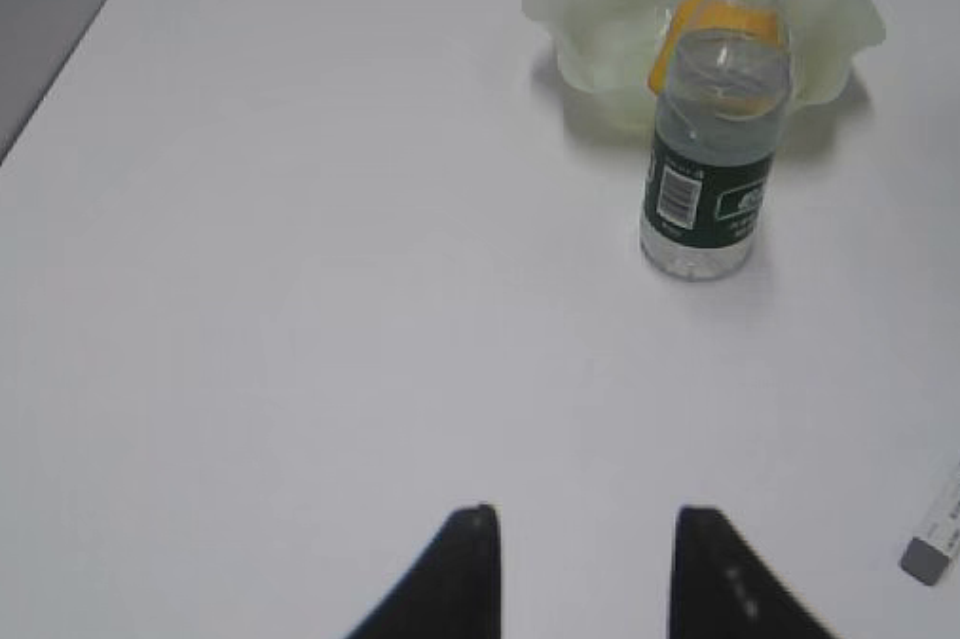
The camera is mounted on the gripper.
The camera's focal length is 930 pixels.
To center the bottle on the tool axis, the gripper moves 6 cm right and 2 cm up.
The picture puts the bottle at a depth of 40 cm.
